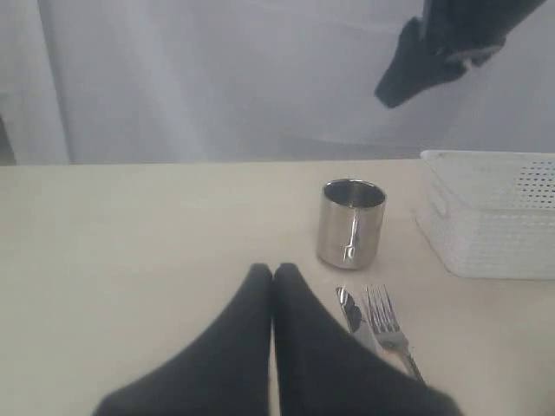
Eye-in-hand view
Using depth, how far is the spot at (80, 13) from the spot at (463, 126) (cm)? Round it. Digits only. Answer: 76
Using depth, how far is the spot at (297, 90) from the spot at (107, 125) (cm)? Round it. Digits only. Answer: 38
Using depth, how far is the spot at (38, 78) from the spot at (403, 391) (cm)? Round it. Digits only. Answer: 85
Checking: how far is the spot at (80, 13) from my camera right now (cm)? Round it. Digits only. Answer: 74
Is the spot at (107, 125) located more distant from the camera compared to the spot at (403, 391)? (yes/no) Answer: Yes
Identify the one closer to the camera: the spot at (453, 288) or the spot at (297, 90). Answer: spot at (453, 288)
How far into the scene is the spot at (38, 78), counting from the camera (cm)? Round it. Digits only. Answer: 76
